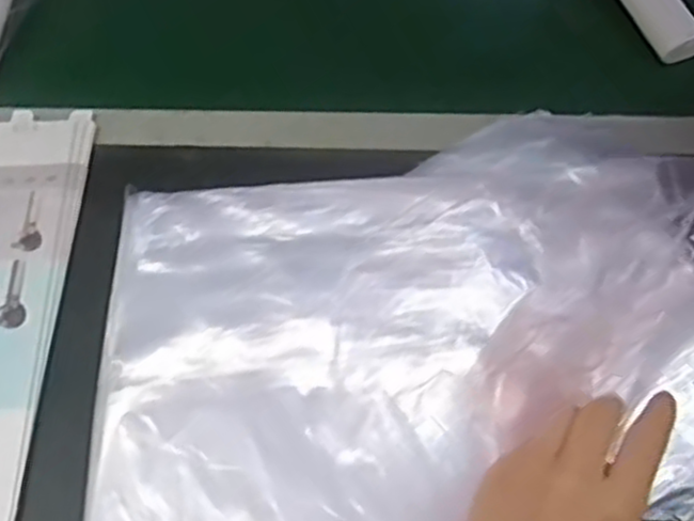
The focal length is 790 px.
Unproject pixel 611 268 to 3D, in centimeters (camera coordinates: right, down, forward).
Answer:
(14.6, 0.4, 44.4)

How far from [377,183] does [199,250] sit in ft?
0.382

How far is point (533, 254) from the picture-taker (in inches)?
17.56

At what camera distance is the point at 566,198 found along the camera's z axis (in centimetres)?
47.8

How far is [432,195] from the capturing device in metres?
0.471

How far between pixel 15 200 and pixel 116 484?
203mm

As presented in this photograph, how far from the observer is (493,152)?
503 millimetres

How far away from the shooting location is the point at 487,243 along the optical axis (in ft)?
1.474

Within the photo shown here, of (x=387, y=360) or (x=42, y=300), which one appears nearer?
(x=387, y=360)

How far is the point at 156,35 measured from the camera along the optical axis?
0.738m

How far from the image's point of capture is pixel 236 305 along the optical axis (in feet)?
1.447

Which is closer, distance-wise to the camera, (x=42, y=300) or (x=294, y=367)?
(x=294, y=367)

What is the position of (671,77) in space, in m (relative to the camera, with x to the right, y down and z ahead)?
(0.222, -0.126, 0.539)

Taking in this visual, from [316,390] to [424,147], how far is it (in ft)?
0.662

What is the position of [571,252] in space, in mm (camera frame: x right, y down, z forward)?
(127, -5, 451)

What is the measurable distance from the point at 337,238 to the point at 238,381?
10.4 centimetres

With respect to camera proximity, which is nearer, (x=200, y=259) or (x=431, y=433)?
(x=431, y=433)

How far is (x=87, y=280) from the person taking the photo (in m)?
0.476

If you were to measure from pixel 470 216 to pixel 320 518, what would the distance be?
186mm

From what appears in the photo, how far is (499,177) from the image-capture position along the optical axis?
486mm

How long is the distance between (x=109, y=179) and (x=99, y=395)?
0.151m
